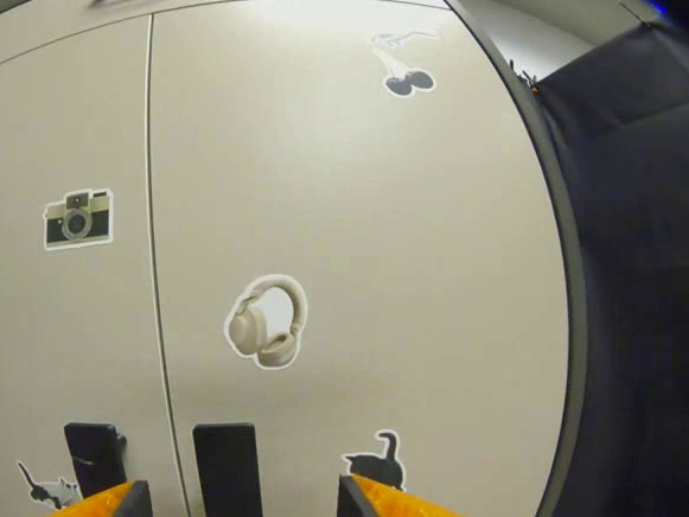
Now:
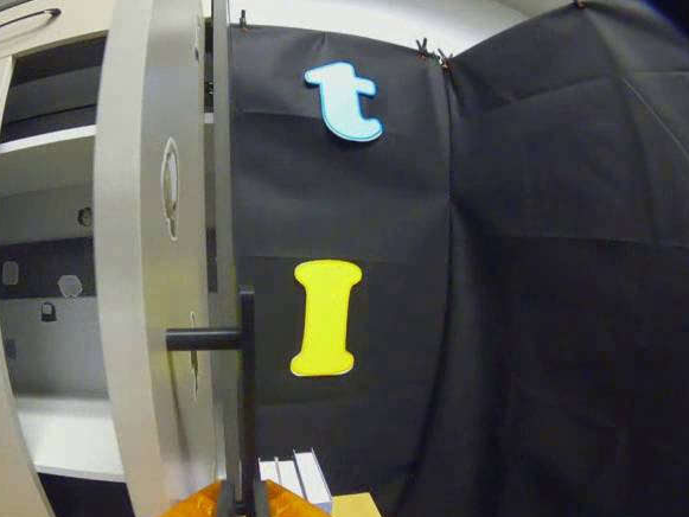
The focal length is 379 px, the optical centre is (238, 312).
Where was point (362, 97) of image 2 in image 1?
hidden
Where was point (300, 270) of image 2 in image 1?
hidden
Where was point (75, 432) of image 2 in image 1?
out of view
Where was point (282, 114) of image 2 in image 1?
hidden
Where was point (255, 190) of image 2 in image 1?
hidden
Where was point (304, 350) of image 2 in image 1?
hidden
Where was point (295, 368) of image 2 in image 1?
hidden
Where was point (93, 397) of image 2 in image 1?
hidden
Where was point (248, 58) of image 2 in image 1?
hidden
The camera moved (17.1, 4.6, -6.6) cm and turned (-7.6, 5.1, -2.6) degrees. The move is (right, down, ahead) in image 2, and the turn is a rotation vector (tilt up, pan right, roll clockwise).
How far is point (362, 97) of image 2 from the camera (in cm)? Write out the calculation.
In image 1: hidden, so can't triangulate
Estimated depth: about 69.7 cm
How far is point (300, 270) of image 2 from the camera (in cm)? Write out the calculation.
In image 1: hidden, so can't triangulate
Estimated depth: about 77.4 cm
